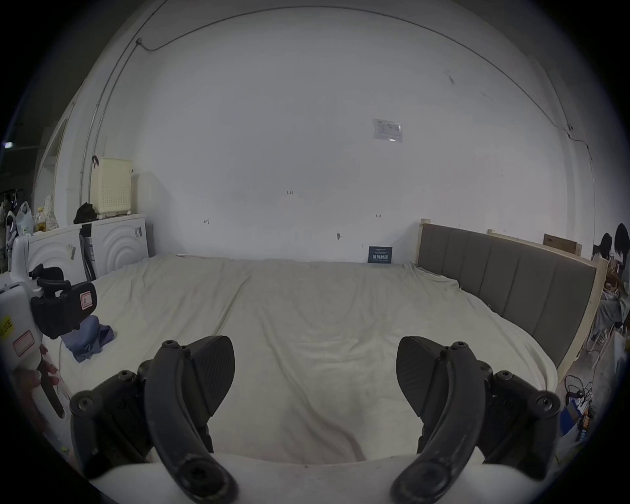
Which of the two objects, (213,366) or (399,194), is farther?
(399,194)

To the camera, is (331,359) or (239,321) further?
(239,321)

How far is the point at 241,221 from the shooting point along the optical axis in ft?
4.086

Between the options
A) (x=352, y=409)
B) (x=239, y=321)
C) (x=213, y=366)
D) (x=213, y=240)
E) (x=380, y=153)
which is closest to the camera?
(x=213, y=366)

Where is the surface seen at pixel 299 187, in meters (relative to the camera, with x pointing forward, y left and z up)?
(1.195, 0.105, 0.430)

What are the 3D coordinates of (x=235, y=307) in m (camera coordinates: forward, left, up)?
(0.589, 0.275, -0.192)

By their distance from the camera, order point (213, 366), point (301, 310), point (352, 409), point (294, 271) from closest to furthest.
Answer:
point (213, 366) → point (352, 409) → point (301, 310) → point (294, 271)

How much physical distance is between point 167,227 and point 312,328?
1509mm

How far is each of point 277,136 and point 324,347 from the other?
1.277 metres

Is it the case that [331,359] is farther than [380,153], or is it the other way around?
[380,153]

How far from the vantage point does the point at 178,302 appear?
1.851 ft

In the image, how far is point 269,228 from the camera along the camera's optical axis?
4.114 feet

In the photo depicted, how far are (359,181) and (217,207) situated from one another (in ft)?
3.351

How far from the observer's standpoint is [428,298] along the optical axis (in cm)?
66.2

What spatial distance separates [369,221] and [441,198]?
0.632 meters

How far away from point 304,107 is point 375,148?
0.586 meters

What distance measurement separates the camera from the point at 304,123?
3.585 ft

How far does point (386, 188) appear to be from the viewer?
1.187 m

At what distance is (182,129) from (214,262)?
3.911 ft

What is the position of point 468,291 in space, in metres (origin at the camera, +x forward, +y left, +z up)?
(0.637, -0.688, -0.175)

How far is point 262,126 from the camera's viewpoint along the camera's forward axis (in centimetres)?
109.5

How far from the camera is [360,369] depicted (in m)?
0.366

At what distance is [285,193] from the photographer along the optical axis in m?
1.203
